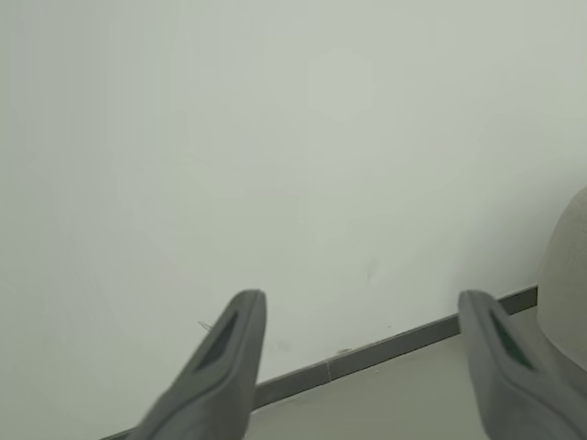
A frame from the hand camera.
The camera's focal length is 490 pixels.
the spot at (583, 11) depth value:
29 inches
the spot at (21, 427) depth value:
31 inches
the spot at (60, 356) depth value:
30 inches
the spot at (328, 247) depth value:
31 inches
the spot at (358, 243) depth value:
32 inches
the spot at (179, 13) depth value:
25 inches
